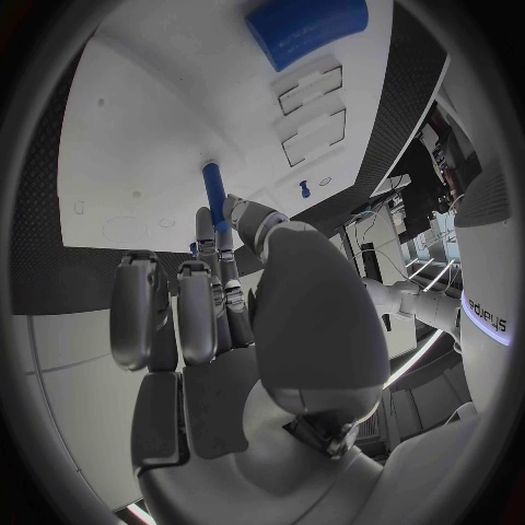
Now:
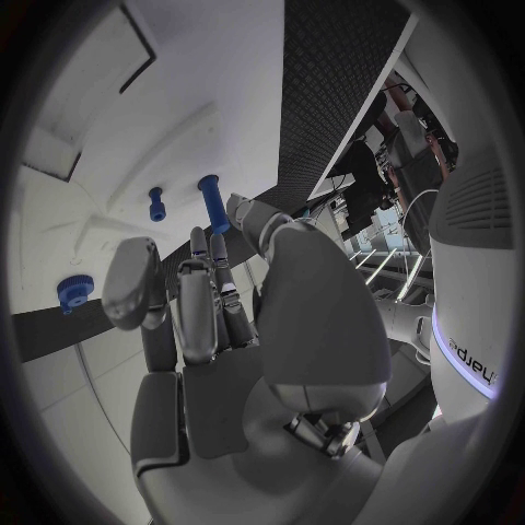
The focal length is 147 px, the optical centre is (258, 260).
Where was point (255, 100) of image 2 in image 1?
[356, 142]
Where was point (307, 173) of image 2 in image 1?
[373, 176]
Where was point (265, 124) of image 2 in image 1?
[357, 152]
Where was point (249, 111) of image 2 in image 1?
[353, 147]
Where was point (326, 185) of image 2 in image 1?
[386, 184]
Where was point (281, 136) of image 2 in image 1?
[362, 156]
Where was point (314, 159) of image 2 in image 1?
[378, 167]
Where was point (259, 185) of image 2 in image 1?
[344, 183]
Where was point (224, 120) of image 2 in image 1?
[342, 151]
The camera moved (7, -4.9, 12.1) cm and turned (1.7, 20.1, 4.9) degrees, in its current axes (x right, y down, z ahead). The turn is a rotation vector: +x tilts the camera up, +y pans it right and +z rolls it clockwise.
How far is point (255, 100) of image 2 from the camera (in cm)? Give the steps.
In image 1: (356, 142)
Lens distortion: too large to triangulate
Depth ~ 8.3 cm
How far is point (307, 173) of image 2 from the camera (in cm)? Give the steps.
In image 1: (373, 176)
Lens distortion: too large to triangulate
Depth ~ 25.9 cm
